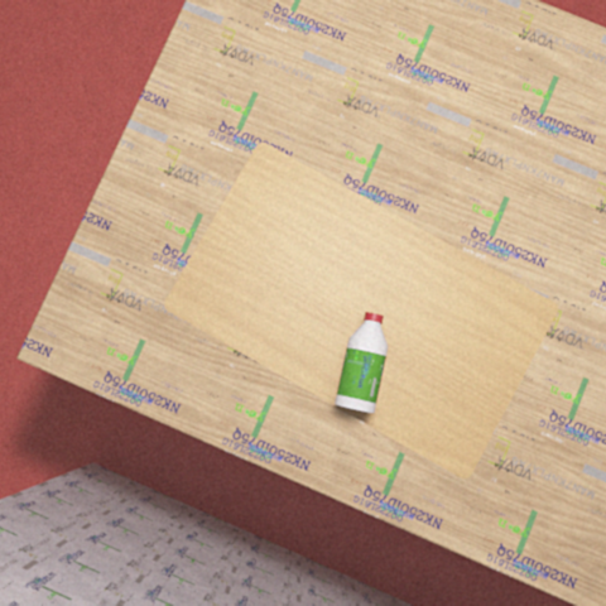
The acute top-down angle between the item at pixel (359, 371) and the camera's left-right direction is 77°.
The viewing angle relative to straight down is 6°.
